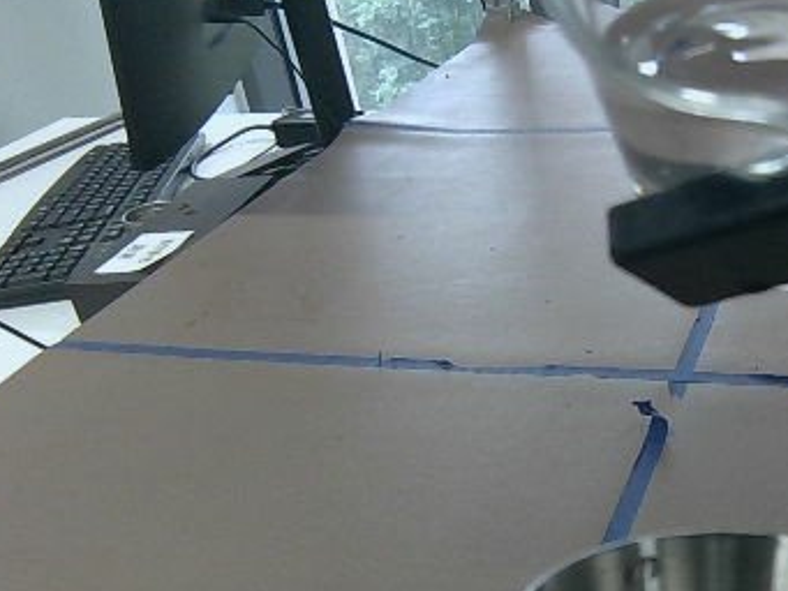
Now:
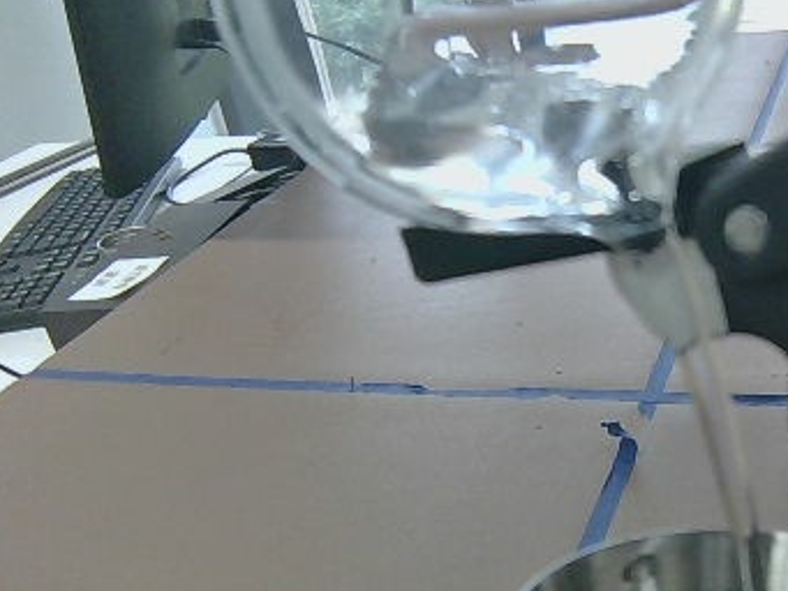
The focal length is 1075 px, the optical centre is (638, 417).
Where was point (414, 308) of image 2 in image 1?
[443, 284]
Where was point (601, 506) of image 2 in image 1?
[632, 486]
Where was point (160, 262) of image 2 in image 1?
[185, 236]
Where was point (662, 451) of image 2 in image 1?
[693, 431]
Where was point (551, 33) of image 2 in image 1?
moved
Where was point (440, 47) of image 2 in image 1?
moved
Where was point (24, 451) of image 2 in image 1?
[51, 421]
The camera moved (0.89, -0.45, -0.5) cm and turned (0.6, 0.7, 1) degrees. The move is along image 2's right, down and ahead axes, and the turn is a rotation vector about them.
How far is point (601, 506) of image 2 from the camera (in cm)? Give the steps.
Match in image 1: (632, 486)
Lens distortion: small
Corrected for the turn = (632, 486) rotated by (-0.6, -0.7, -1) degrees = (620, 498)
Disparity in x = 620 - 601 = 19 px
Pixels from centre = 620 - 638 = -18 px
Depth = (focal length * move right - pixels from centre * move ahead) / disparity = (1075 * 0.89 - (-18) * (-0.5)) / 19 = (956.75 - 9) / 19 = 947.75 / 19 = 49.9 cm
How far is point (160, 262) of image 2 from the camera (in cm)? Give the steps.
Match in image 1: (185, 236)
Lens distortion: small
Corrected for the turn = (185, 236) rotated by (-0.6, -0.7, -1) degrees = (167, 255)
Disparity in x = 167 - 160 = 7 px, too small to triangulate
Estimated depth ~ 90.0 cm
